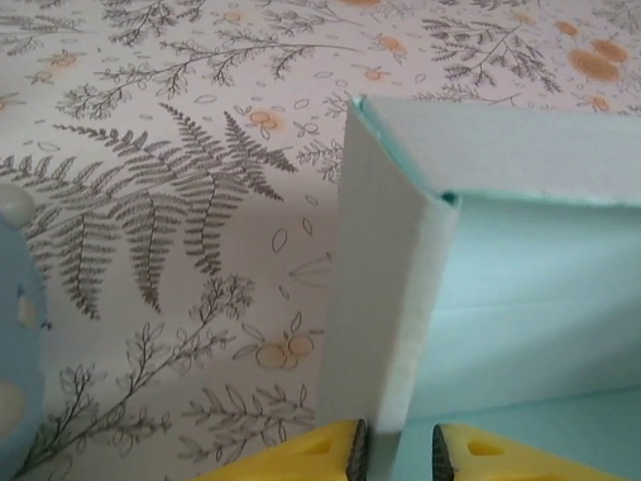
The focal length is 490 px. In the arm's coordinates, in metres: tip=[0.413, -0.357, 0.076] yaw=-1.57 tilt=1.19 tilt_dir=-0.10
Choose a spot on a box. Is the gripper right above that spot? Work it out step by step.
Box: pixel (578, 279)
Going straight down, the gripper lands at: (401, 445)
Offset right in the image ≈ 0.054 m
Offset up in the image ≈ 0.054 m
Image right, in the arm's axes = (cos(yaw), sin(yaw)) = (cos(-1.57), sin(-1.57)) = (0.001, -1.000)
Image up, in the arm's axes = (-sin(yaw), cos(yaw)) = (1.000, 0.001)
Move = offset right · image right + offset up · image up = 0.054 · (0.001, -1.000) + 0.054 · (1.000, 0.001) = (0.054, -0.054) m
Target = tip + move = (0.413, -0.357) + (0.054, -0.054) = (0.467, -0.411) m
Length of the move = √(0.054² + (-0.054)²) = 0.076 m
Lined up (within 0.02 m)? 0.076 ≥ 0.02, so no
